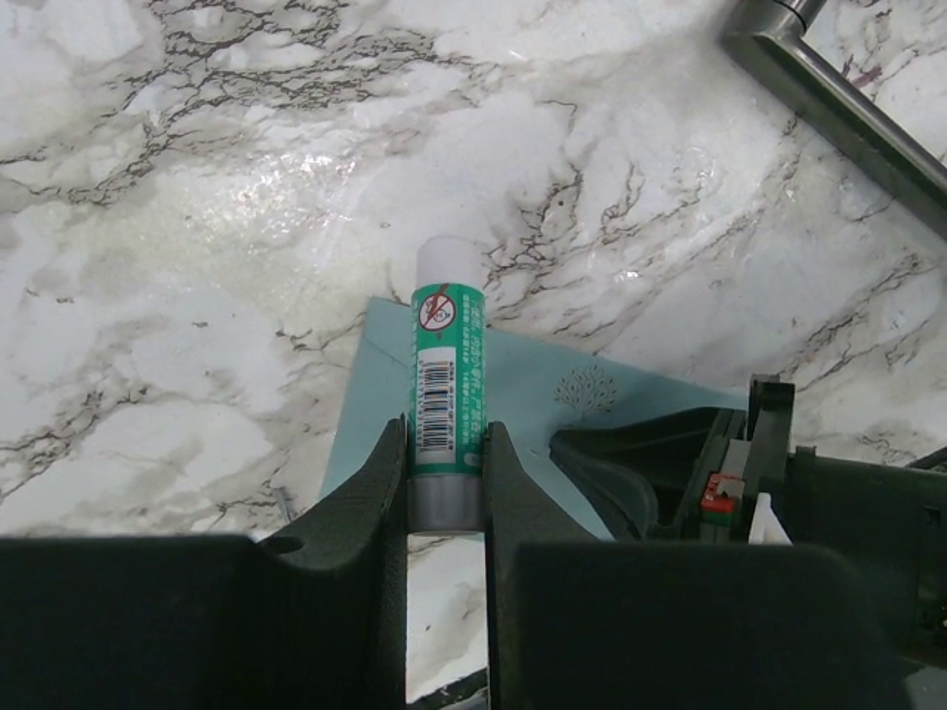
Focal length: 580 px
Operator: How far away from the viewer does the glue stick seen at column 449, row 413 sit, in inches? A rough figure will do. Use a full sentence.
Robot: The glue stick seen at column 449, row 413 appears at a camera distance of 5 in.
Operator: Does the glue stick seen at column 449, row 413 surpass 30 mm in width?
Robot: No.
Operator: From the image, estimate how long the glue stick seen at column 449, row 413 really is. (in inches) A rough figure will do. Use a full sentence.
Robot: Physically, the glue stick seen at column 449, row 413 is about 3 in in length.
